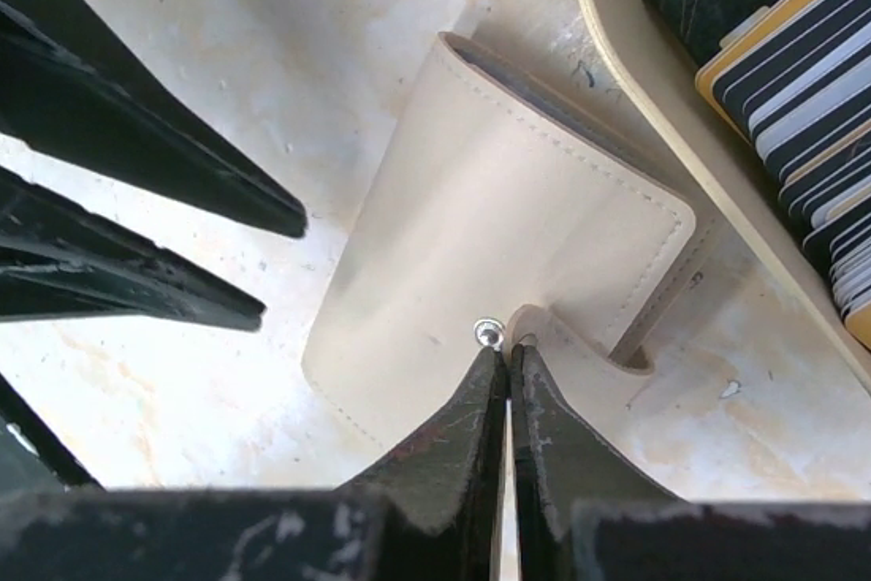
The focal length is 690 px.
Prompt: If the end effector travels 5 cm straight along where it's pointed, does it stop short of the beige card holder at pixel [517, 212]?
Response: No.

